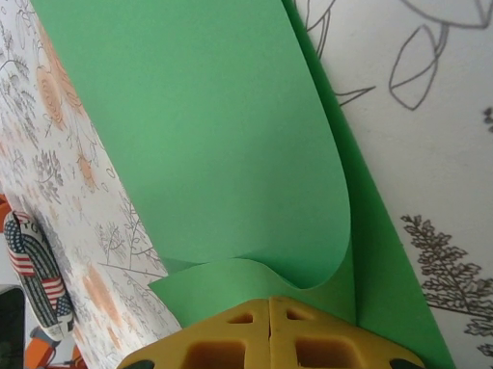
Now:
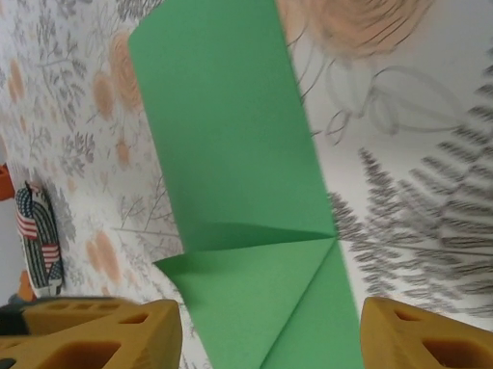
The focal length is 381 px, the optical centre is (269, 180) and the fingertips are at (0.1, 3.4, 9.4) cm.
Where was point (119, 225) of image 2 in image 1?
[104, 260]
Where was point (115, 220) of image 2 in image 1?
[99, 253]
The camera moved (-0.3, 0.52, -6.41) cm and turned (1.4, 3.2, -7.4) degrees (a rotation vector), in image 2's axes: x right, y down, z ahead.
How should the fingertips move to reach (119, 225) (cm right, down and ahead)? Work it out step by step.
Same point in image 1: (104, 260)
Lens distortion: small
Corrected for the turn = (104, 260) rotated by (-1.4, -3.2, 7.4) degrees = (67, 248)
Parallax in x = 67 − 119 = -52 px
Pixels from centre = 67 − 269 = -202 px
Depth = (focal length × move right − pixels from centre × move ahead) / parallax = (381 × (-0.3) − (-202) × (-6.41)) / (-52) = (-114.3 − 1294.82) / (-52) = -1409.12 / (-52) = 27.1 cm
Right of the camera = (x − centre x) × depth / focal length = (119 − 269) × 27.1 / 381 = -10.7 cm
Down from the camera = (y − centre y) × depth / focal length = (225 − 180) × 27.1 / 381 = 3.2 cm
Offset = (right, down, depth) − fingertips = (-10.7, 3.2, 27.1) − (0.1, 3.4, 9.4) = (-10.8, -0.2, 17.7) cm
Between the fingers? no
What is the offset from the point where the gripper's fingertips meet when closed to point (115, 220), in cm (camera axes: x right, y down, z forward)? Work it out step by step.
Same point in image 1: (99, 253)
Lens distortion: small
Corrected for the turn = (99, 253) rotated by (-1.4, -3.2, 7.4) degrees = (63, 240)
Parallax in x = 63 − 115 = -52 px
Pixels from centre = 63 − 269 = -206 px
Depth = (focal length × move right − pixels from centre × move ahead) / parallax = (381 × (-0.3) − (-206) × (-6.41)) / (-52) = (-114.3 − 1320.46) / (-52) = -1434.76 / (-52) = 27.6 cm
Right of the camera = (x − centre x) × depth / focal length = (115 − 269) × 27.6 / 381 = -11.2 cm
Down from the camera = (y − centre y) × depth / focal length = (220 − 180) × 27.6 / 381 = 2.9 cm
Offset = (right, down, depth) − fingertips = (-11.2, 2.9, 27.6) − (0.1, 3.4, 9.4) = (-11.3, -0.5, 18.2) cm
Between the fingers? no
